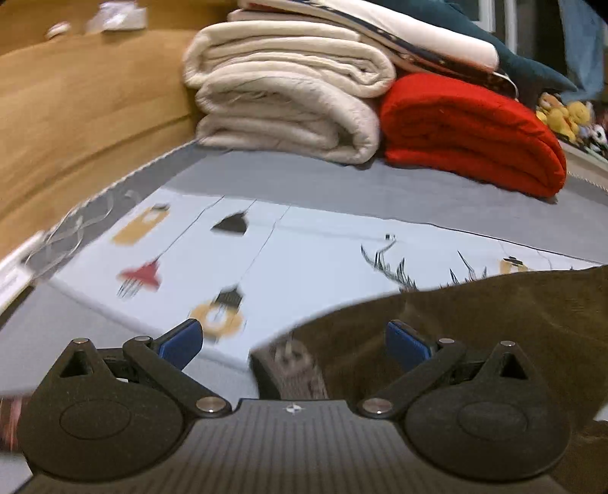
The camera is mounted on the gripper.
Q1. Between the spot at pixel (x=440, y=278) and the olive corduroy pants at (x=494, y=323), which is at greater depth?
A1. The spot at pixel (x=440, y=278).

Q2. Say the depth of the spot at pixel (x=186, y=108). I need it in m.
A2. Roughly 0.760 meters.

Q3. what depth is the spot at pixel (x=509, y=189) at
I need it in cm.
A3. Roughly 59.0 centimeters.

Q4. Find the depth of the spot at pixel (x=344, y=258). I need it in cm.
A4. Roughly 36.4 centimeters.

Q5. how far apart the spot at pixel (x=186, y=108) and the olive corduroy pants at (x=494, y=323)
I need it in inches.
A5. Roughly 36.6 inches.

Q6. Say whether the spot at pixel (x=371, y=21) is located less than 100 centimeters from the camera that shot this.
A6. Yes.

